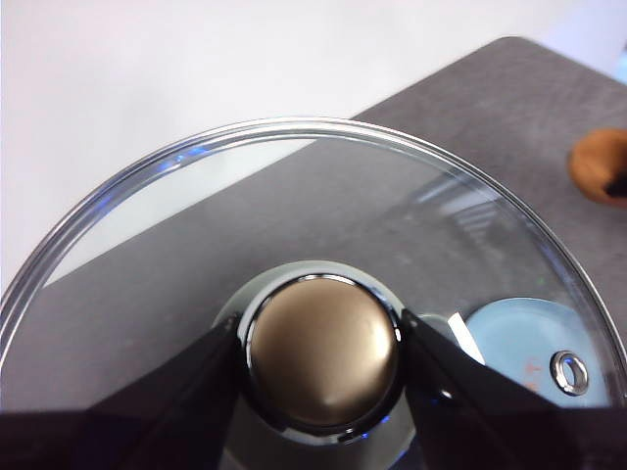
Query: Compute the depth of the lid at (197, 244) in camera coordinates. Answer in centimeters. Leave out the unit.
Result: 75.2
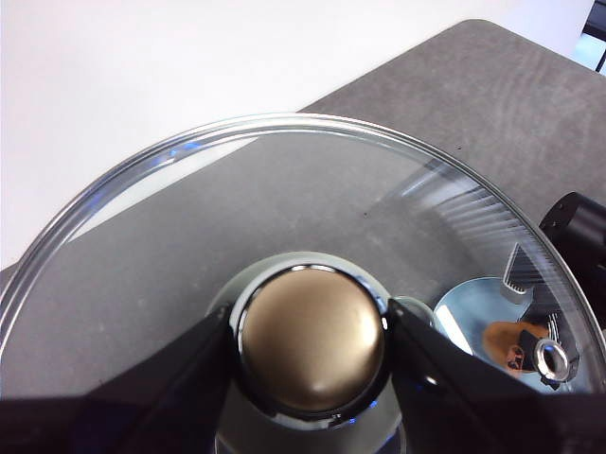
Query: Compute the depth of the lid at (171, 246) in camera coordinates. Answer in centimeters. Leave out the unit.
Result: 71.0
